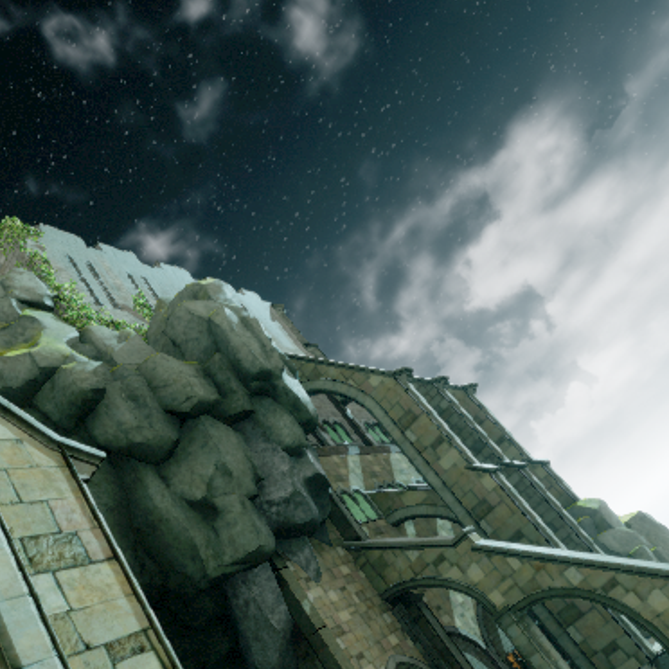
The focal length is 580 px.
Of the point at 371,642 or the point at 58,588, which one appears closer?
the point at 58,588

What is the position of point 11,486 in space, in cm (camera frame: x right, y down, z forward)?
(-502, 247, 936)

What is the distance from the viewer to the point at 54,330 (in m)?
23.6

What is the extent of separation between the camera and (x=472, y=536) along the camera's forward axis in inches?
766

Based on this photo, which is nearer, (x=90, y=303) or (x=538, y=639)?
(x=538, y=639)

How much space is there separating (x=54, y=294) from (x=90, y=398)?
8.30 meters

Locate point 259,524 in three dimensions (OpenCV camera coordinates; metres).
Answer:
(-2.47, 6.50, 19.02)

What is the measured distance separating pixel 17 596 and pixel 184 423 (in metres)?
13.1

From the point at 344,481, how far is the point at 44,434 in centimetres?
1761

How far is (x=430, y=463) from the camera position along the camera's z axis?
25.2 meters

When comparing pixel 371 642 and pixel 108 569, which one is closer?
pixel 108 569

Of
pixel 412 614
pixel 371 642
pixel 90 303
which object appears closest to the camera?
pixel 371 642

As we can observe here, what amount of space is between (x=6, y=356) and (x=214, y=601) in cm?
1113

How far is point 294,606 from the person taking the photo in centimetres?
1832

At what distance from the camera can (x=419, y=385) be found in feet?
101

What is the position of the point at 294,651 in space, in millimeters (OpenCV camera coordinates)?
(-1344, 10599, 18005)

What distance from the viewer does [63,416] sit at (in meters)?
20.2

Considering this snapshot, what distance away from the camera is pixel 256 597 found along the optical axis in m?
18.2

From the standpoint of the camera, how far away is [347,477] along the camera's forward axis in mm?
26946

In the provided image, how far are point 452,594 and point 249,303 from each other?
2398cm

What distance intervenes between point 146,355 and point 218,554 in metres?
8.66

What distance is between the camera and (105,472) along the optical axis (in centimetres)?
1964

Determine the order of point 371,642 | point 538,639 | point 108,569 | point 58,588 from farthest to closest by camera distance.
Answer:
1. point 371,642
2. point 538,639
3. point 108,569
4. point 58,588
